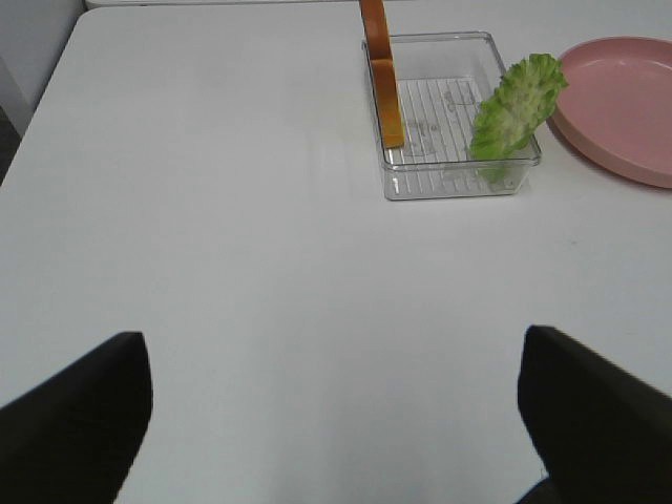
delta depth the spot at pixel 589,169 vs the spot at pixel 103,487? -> 15.6 inches
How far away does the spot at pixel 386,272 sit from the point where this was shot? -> 16.6 inches
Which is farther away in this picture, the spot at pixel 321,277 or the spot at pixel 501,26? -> the spot at pixel 501,26
